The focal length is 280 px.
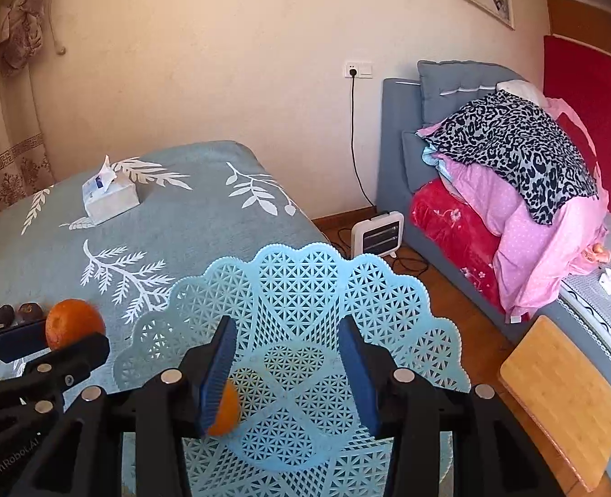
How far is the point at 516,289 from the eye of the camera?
86.0 cm

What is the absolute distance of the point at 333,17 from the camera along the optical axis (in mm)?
1012

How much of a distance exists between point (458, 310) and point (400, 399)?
1305 millimetres

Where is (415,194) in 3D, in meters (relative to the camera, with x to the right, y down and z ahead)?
(0.592, -0.289, 1.401)

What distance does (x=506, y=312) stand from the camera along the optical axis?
0.904m

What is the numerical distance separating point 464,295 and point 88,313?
56.26 inches

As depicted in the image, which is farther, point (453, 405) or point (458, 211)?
point (458, 211)

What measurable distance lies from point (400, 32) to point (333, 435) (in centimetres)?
175.4

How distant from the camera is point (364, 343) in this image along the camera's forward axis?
96mm

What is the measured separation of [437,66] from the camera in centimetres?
110.9

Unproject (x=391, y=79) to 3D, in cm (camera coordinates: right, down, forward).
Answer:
(48.2, -91.5, 127.0)

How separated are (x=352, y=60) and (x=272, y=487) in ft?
5.081

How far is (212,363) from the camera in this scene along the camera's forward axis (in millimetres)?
82

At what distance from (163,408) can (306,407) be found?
0.132 m

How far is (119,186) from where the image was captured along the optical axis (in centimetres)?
37.6

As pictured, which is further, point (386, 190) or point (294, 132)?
point (386, 190)

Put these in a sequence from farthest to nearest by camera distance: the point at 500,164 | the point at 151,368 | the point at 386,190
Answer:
the point at 386,190
the point at 500,164
the point at 151,368

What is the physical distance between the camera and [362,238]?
1314 millimetres

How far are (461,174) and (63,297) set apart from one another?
4.566ft

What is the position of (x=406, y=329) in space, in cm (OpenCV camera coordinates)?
(6.7, 5.3, 17.0)

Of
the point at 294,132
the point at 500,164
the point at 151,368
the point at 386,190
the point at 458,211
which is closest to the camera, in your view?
the point at 151,368

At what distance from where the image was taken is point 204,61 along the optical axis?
3.065 feet

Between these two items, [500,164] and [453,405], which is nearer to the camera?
[453,405]
